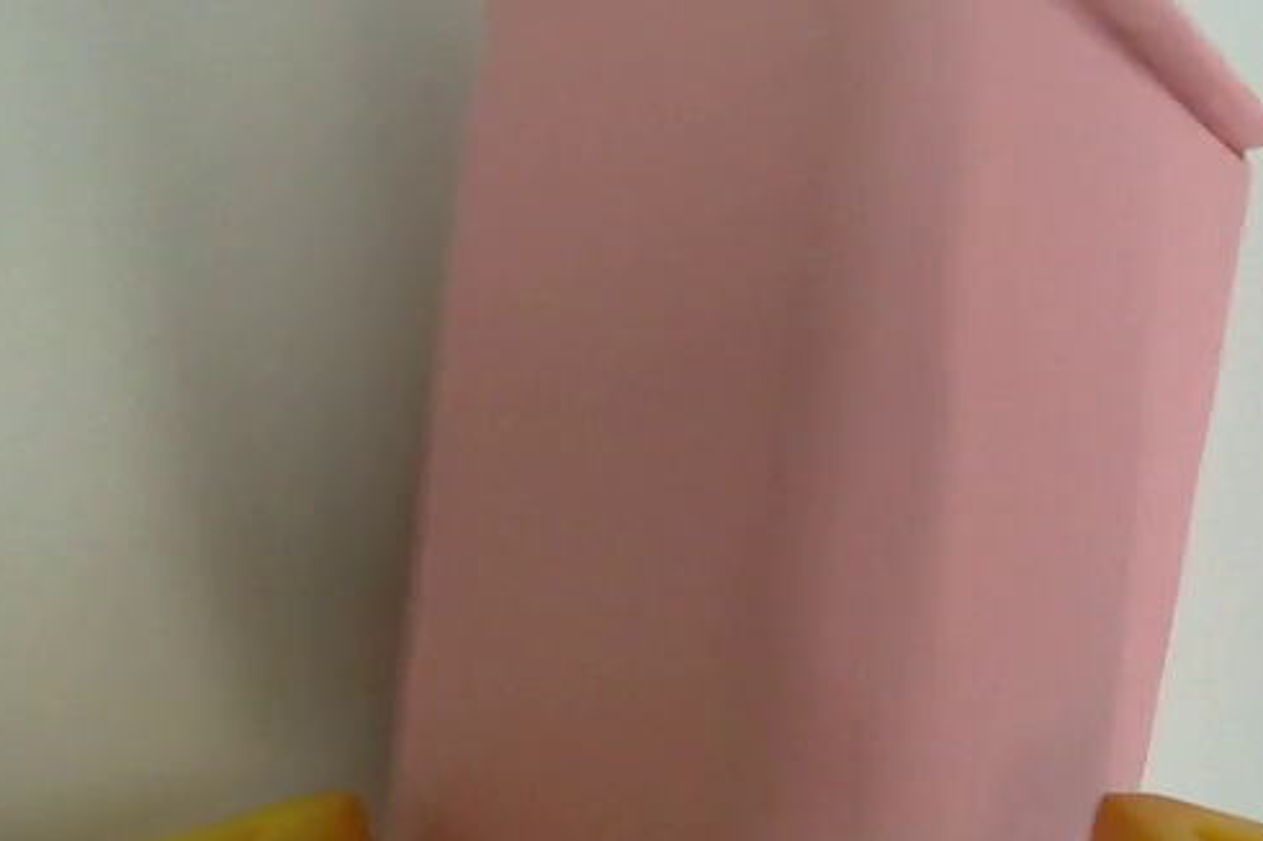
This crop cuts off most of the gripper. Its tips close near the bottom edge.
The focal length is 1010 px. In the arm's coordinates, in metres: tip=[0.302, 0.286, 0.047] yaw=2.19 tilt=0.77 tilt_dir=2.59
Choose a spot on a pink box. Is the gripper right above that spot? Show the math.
Pink box: pixel (729, 762)
Going straight down, the gripper lands at: (530, 705)
Offset right in the image ≈ -0.010 m, ignoring height (the point only appears right of the landing spot because of the viewpoint)
Offset up in the image ≈ 0.015 m, ignoring height (the point only appears below the landing spot because of the viewpoint)
Image right, in the arm's axes = (cos(yaw), sin(yaw)) = (cos(2.19), sin(2.19)) = (-0.580, 0.814)
Image up, in the arm's axes = (-sin(yaw), cos(yaw)) = (-0.814, -0.580)
Move = offset right · image right + offset up · image up = -0.010 · (-0.580, 0.814) + 0.015 · (-0.814, -0.580) = (-0.006, -0.017) m
Target = tip + move = (0.302, 0.286) + (-0.006, -0.017) = (0.296, 0.269) m
Distance to move = √((-0.006)² + (-0.017)²) = 0.018 m
Lined up (within 0.02 m)? 0.018 < 0.02, so yes
